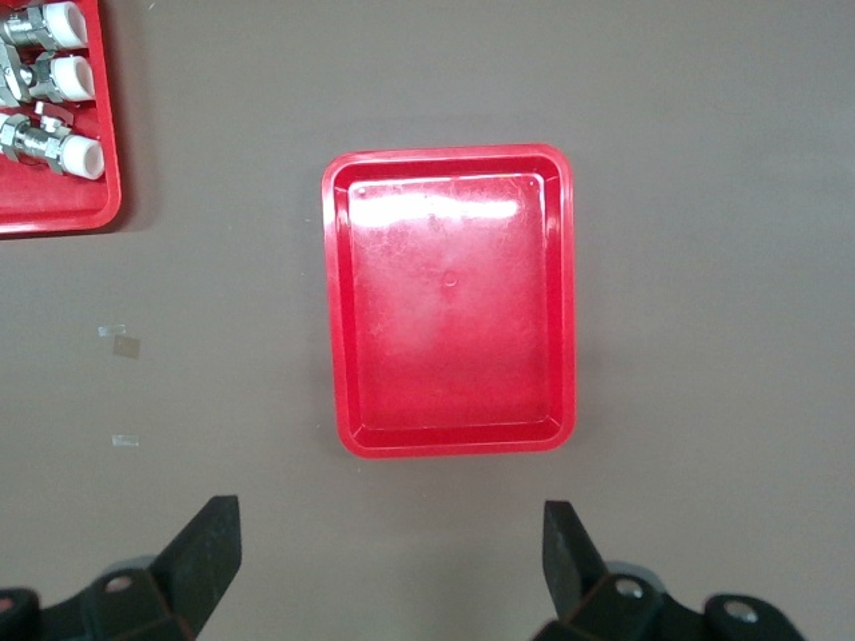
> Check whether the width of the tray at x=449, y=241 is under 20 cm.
nope
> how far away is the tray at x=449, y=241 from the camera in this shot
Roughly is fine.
approximately 57 cm
